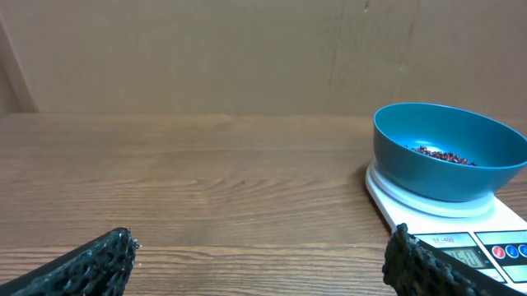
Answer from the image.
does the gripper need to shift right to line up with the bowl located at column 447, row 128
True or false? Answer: true
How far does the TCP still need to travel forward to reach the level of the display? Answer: About 12.4 centimeters along the axis.
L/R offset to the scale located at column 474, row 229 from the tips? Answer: Roughly 23.3 centimeters right for the scale.
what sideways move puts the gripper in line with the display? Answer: Something like 20.7 centimeters right.
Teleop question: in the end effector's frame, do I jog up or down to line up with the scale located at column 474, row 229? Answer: Move down.
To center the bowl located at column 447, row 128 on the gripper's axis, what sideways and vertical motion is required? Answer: It's 26.7 centimeters right and 7.2 centimeters down.
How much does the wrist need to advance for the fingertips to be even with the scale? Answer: 15.3 centimeters or so.
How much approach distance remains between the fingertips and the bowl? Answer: 29.1 centimeters along the approach axis.
